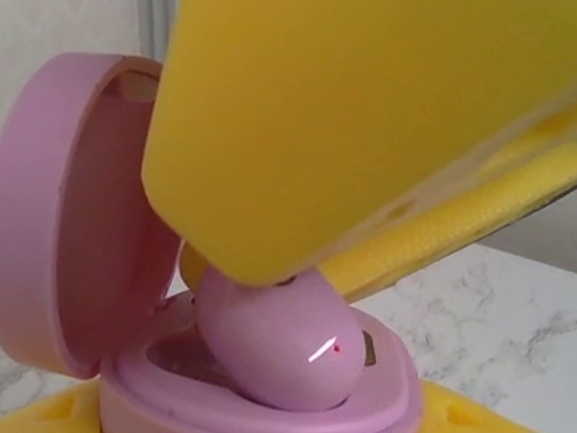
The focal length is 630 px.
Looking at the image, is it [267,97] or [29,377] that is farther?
[29,377]

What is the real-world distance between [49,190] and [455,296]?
1.866 feet

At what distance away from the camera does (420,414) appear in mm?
70

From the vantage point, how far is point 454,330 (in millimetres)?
552

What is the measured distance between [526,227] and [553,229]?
0.092ft

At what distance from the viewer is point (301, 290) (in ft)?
0.219

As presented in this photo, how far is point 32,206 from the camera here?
0.199 feet

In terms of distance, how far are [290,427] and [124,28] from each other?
2.622ft

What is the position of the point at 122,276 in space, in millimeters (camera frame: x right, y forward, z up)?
(-24, 91, -9)

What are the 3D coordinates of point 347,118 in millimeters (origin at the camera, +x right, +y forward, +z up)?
(4, 45, 7)

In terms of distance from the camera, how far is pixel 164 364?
2.83 inches

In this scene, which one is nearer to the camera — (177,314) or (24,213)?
(24,213)

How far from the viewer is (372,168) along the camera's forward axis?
0.149 ft

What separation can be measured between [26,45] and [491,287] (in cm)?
52.9

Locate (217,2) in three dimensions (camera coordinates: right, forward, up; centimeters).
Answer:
(-0.5, 4.6, 1.6)

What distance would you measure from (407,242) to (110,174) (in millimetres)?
40

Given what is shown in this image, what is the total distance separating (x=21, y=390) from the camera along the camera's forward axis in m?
0.452

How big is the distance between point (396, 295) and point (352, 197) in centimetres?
55.6

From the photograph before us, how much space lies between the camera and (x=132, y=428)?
0.063 metres

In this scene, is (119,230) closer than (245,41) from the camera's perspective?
No

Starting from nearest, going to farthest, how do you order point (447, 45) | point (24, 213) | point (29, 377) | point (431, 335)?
point (447, 45) < point (24, 213) < point (29, 377) < point (431, 335)

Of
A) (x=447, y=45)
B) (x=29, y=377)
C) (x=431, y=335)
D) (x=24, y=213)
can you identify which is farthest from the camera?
(x=431, y=335)

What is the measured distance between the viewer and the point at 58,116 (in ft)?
0.202
